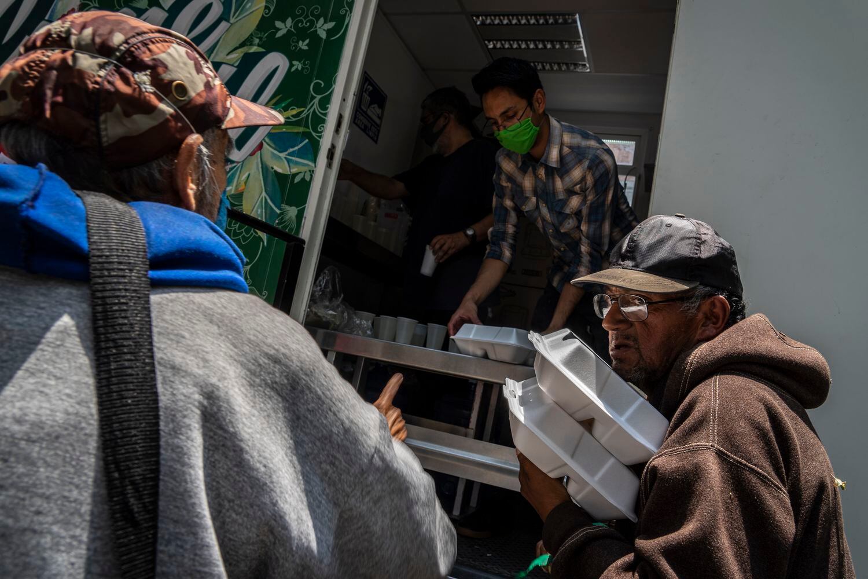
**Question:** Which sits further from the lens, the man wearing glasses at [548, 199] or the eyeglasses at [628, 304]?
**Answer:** man wearing glasses

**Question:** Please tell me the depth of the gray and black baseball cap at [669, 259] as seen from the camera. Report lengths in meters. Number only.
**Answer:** 1.429

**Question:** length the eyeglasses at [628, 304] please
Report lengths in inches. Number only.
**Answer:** 6.1

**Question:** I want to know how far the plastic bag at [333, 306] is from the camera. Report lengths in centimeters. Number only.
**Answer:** 251.9

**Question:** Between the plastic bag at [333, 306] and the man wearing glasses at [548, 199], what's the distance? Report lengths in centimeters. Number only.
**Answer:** 64.4

